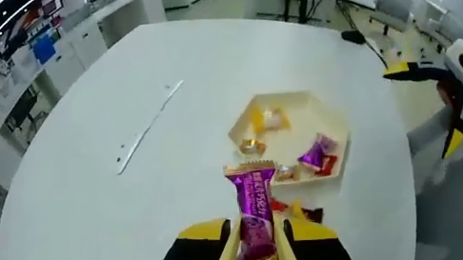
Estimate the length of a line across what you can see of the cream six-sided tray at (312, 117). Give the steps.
Real size ≈ 21.3 cm
Opposite edges: (233, 141), (349, 135)
Apparent size = √((349 − 233)² + (141 − 135)²) = 116 px
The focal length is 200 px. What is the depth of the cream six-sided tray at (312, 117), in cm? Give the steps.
Depth = focal length × real size ÷ apparent size = 200 × 21.3 ÷ 116 = 36.7 cm
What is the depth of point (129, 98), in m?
0.486
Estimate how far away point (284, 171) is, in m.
0.319
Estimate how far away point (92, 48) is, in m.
1.522
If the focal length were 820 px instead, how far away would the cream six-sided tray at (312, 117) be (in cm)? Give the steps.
Depth = focal length × real size ÷ apparent size = 820 × 21.3 ÷ 116 = 150.6 cm
